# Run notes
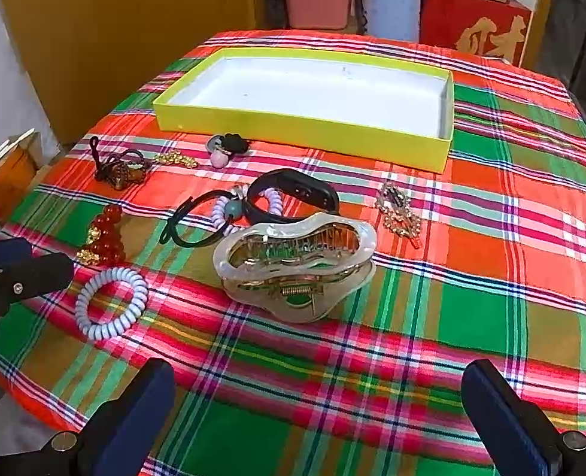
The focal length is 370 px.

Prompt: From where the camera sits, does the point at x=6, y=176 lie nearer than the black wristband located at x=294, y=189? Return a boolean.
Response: False

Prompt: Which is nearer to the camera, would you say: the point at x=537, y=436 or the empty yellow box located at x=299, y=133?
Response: point at x=537, y=436

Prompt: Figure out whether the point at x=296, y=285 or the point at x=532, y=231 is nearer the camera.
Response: point at x=296, y=285

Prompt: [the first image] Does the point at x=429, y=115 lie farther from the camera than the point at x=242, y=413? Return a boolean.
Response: True

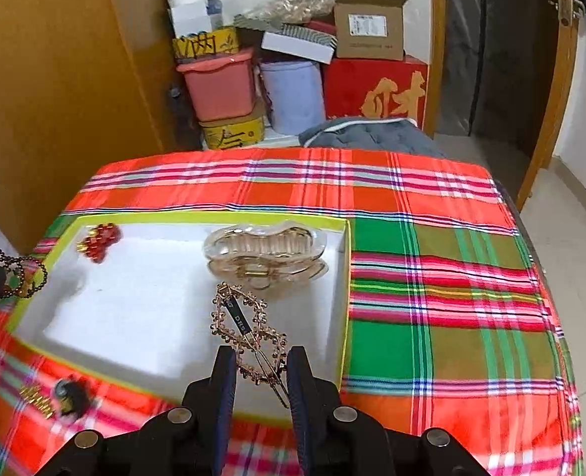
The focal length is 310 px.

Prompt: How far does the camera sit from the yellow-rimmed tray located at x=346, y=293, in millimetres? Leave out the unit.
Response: 195

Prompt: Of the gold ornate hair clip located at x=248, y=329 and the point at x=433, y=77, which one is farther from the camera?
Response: point at x=433, y=77

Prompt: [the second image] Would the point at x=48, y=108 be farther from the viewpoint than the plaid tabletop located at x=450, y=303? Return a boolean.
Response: True

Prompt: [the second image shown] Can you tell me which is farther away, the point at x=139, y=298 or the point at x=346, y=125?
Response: point at x=346, y=125

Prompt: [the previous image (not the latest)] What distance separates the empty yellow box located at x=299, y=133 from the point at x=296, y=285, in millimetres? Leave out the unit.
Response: 160

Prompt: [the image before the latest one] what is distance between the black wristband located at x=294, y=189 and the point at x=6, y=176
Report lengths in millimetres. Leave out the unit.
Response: 872

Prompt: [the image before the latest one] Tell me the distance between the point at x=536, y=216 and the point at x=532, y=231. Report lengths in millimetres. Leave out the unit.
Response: 17

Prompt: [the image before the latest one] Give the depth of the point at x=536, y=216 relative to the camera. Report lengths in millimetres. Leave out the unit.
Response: 244

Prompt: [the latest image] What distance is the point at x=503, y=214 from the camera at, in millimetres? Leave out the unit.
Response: 279

